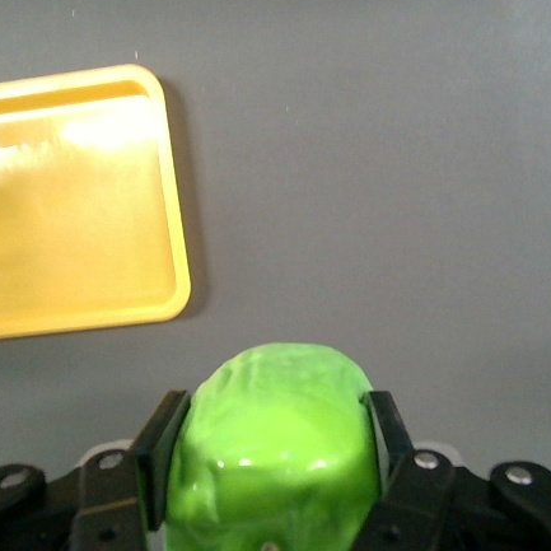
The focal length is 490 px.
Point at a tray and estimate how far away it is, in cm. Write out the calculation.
Position in the image: (55, 258)
Endpoints: (18, 82), (46, 333)
Size in the image = sqrt((46 - 18)^2 + (333 - 82)^2) = 253 px
True size ≈ 27.4 cm
Distance from the camera = focal length * true size / size in the image = 490 * 27.4 / 253 = 53.1 cm
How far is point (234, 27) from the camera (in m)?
0.519
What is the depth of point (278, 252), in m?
0.538
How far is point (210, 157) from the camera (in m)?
0.533
